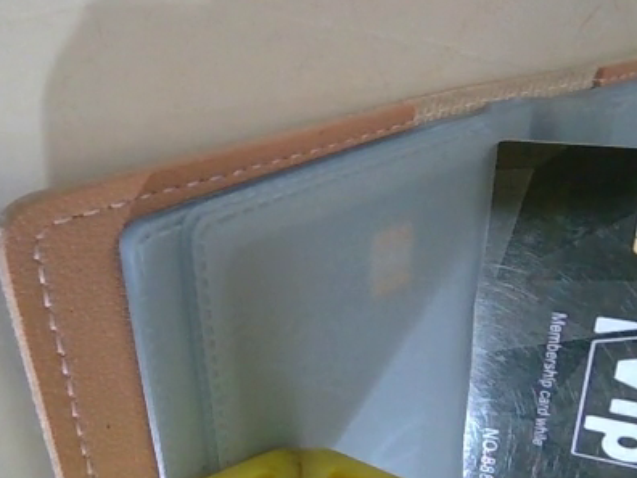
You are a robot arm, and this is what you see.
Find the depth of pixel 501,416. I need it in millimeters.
Approximately 116 mm.
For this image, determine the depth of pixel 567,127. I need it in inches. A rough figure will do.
Depth: 4 in.
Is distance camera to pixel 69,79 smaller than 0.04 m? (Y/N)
N
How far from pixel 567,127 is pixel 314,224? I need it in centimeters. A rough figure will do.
Close to 6 cm.
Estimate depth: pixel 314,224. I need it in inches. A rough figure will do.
It's 3 in away.
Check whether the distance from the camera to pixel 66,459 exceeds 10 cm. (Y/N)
N
